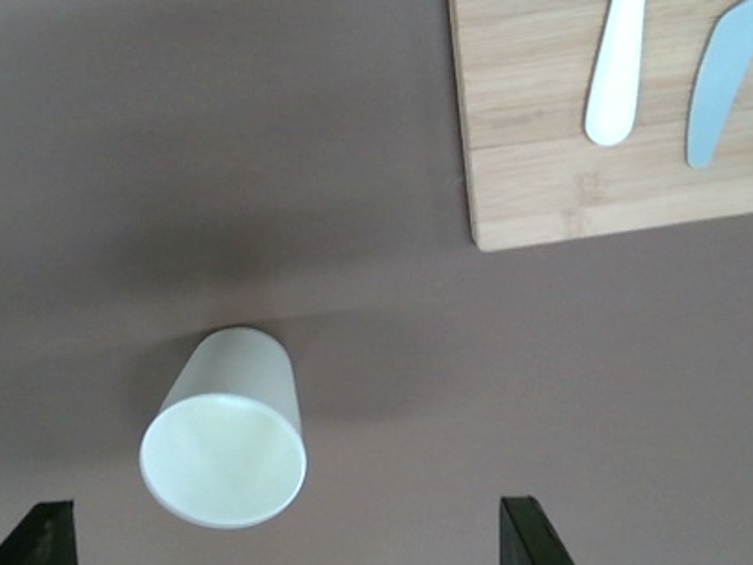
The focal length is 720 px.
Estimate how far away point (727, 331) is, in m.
0.406
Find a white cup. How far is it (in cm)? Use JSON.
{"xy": [222, 448], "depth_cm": 38.0}
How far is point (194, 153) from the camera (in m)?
0.361
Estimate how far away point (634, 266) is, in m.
0.389
